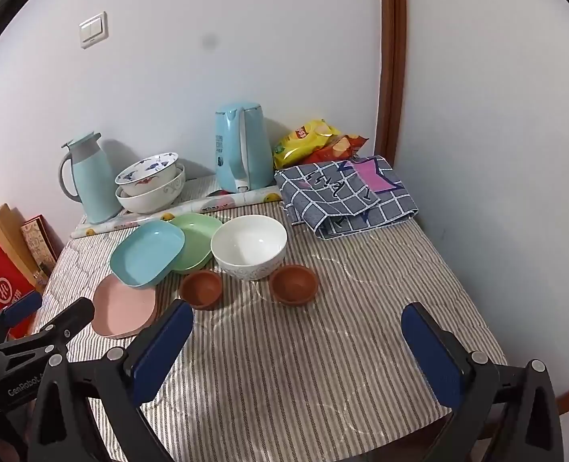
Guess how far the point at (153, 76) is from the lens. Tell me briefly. The distance from the camera to the point at (153, 76) is 48.0 cm.
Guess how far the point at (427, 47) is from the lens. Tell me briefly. The distance from the camera to the point at (427, 47) is 39.3 cm.
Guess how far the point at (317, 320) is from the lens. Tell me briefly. The distance from the camera to the point at (317, 320) is 33.6 cm.
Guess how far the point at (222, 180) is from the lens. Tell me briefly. The distance from the camera to the point at (222, 180) is 57.9 cm.
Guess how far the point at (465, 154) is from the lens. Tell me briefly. The distance from the camera to the point at (465, 154) is 40.4 cm.
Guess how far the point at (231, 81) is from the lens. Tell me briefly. The distance from the camera to the point at (231, 81) is 54.2 cm.
